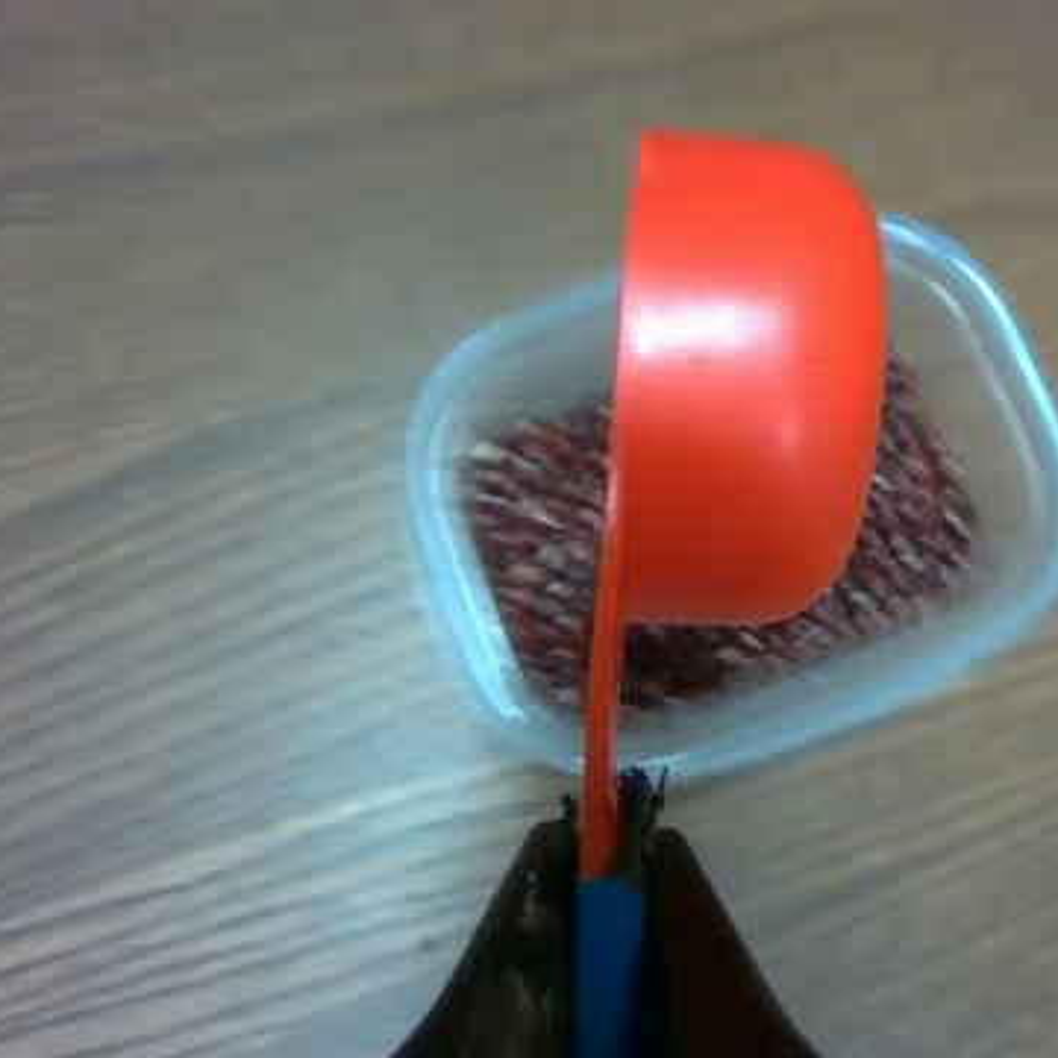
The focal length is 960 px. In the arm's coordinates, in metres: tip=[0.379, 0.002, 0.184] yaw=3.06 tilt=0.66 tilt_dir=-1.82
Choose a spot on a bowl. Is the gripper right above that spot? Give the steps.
Bowl: pixel (533, 365)
Where the gripper would land: (554, 784)
Error right in the picture ≈ -0.010 m
Error up in the picture ≈ 0.105 m
Picture right, in the arm's axes = (cos(yaw), sin(yaw)) = (cos(3.06), sin(3.06)) = (-0.997, 0.082)
Picture up, in the arm's axes = (-sin(yaw), cos(yaw)) = (-0.082, -0.997)
Move = error right · picture right + error up · picture up = -0.010 · (-0.997, 0.082) + 0.105 · (-0.082, -0.997) = (0.001, -0.106) m
Target = tip + move = (0.379, 0.002) + (0.001, -0.106) = (0.380, -0.104) m
Distance to move = √(0.001² + (-0.106)²) = 0.106 m
Lined up (within 0.02 m)? 0.106 ≥ 0.02, so no
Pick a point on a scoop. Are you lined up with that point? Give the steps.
Scoop: pixel (753, 327)
Where the gripper would land: (554, 784)
Error right in the picture ≈ 0.012 m
Error up in the picture ≈ 0.055 m
Picture right, in the arm's axes = (cos(yaw), sin(yaw)) = (cos(3.06), sin(3.06)) = (-0.997, 0.082)
Picture up, in the arm's axes = (-sin(yaw), cos(yaw)) = (-0.082, -0.997)
Move = error right · picture right + error up · picture up = 0.012 · (-0.997, 0.082) + 0.055 · (-0.082, -0.997) = (-0.016, -0.054) m
Target = tip + move = (0.379, 0.002) + (-0.016, -0.054) = (0.363, -0.052) m
Distance to move = √((-0.016)² + (-0.054)²) = 0.056 m
Lined up (within 0.02 m)? 0.056 ≥ 0.02, so no
